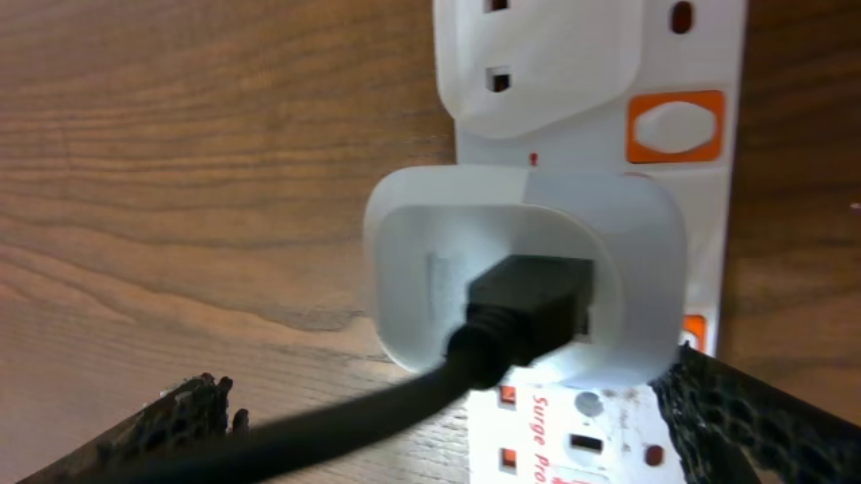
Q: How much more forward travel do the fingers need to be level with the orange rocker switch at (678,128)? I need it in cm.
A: 3.1 centimeters
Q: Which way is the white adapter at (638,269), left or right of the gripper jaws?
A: right
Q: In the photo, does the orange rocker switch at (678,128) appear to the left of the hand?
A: no
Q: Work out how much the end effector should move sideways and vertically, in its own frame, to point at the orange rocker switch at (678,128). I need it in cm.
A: 5.9 centimeters right, 5.3 centimeters up
